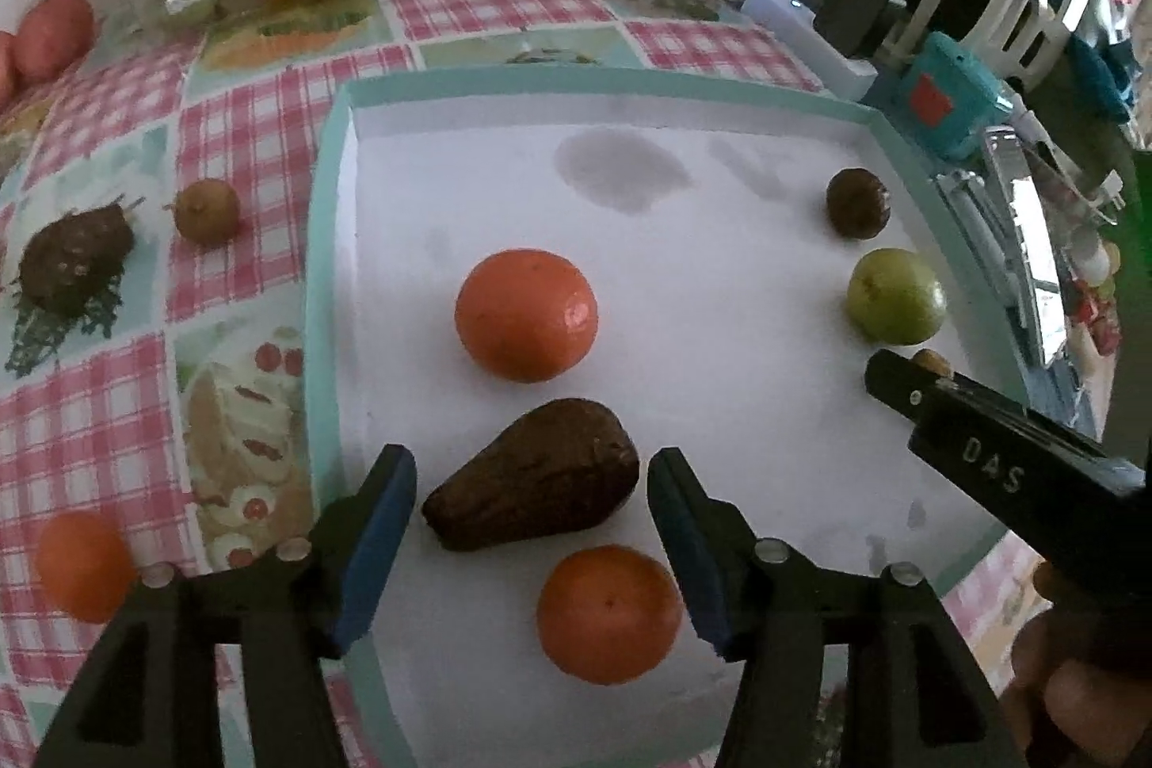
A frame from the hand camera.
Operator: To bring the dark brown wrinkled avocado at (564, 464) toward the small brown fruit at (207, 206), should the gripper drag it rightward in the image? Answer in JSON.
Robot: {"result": "no"}
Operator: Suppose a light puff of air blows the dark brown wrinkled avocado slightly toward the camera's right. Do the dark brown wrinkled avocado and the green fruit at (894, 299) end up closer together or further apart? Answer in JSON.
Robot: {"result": "closer together"}
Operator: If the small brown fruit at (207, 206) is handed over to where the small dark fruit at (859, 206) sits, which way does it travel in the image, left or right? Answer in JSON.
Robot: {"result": "right"}
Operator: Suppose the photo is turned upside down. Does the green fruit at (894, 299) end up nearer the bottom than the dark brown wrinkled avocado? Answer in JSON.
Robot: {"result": "yes"}
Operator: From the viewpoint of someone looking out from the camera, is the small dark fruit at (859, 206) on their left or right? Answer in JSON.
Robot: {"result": "right"}
